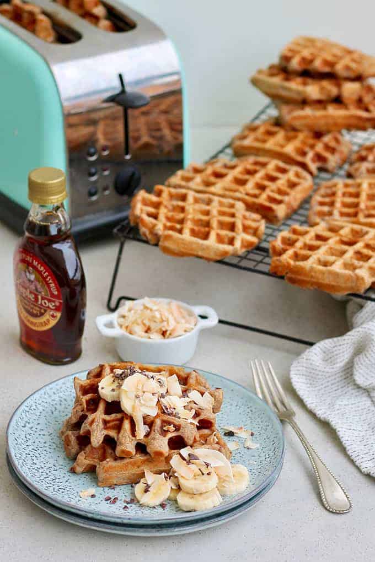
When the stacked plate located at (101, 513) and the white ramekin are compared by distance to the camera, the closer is the stacked plate.
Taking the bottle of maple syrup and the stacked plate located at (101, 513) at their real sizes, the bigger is the stacked plate.
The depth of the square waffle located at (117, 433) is 93cm.
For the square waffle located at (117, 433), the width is 12cm.
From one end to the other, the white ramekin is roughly 10cm.
